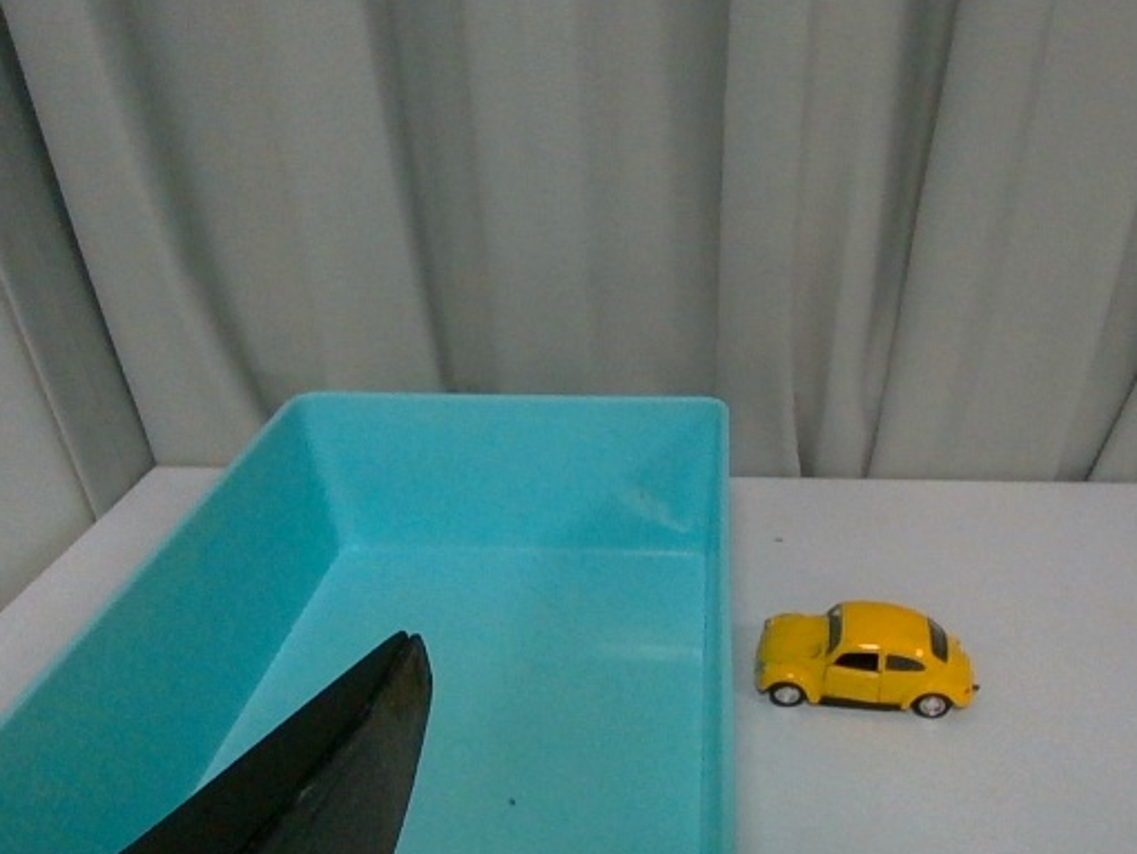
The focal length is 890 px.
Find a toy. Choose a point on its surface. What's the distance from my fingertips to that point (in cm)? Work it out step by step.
Where the fingertips would meet: at (770, 639), depth ≈ 10.2 cm
Toy: at (859, 652), depth ≈ 39.6 cm
Ahead = object depth - fingertip depth = 39.6 - 10.2 = 29.4 cm
Right of the fingertips ≈ 6.5 cm
Down from the fingertips ≈ 6.8 cm
Distance = √(ahead² + right² + down²) = √(29.4² + 6.5² + 6.8²) = 30.9 cm
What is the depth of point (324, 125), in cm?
45.0
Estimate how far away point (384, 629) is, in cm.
45.9
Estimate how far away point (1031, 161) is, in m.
0.457
